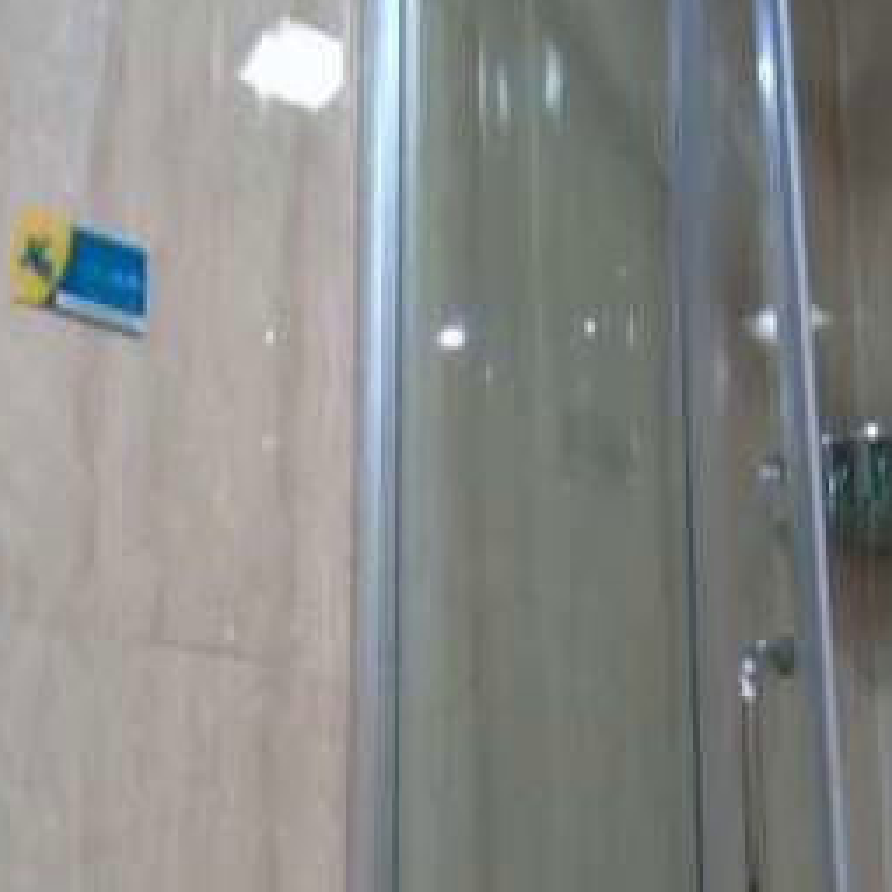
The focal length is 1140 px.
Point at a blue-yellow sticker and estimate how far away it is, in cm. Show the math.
Pixel: (78, 271)
Edge pixels: (14, 252), (146, 287)
Apparent size = sqrt((146 - 14)^2 + (287 - 252)^2) = 137 px
True size: about 11.7 cm
Distance = focal length * true size / apparent size = 1140 * 11.7 / 137 = 97.4 cm
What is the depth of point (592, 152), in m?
0.997
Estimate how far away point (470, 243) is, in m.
1.142
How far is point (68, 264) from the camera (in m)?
1.001
